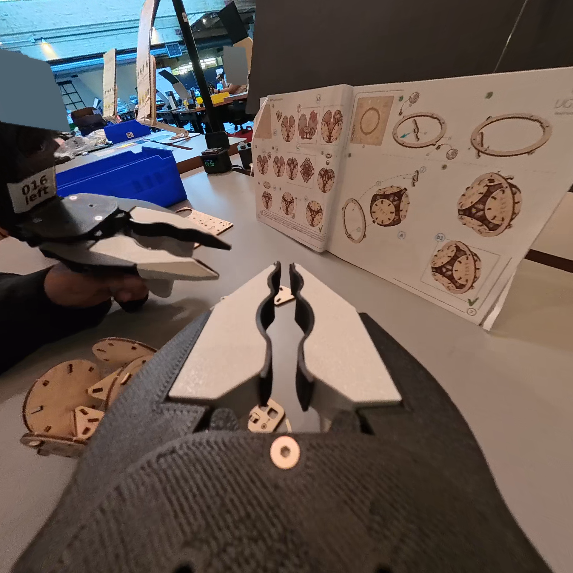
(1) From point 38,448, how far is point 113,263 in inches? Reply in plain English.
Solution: As the crow flies, point 38,448 to point 113,263 is 4.8 inches.
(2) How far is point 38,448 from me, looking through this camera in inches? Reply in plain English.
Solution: By my estimate, point 38,448 is 5.4 inches from the camera.
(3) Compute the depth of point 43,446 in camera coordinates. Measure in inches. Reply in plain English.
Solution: The camera sees point 43,446 at a depth of 5.4 inches.
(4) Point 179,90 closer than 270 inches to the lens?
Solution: Yes.
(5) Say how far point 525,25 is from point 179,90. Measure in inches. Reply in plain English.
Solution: In the real scene, point 525,25 and point 179,90 are separated by 189.8 inches, point to point.
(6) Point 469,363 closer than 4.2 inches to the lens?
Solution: No.
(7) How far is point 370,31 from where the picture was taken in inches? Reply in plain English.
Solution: Seen from the camera, point 370,31 lies at a depth of 9.2 inches.
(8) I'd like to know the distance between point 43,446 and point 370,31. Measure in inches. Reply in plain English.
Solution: Measured point to point, point 43,446 and point 370,31 are 16.3 inches apart.
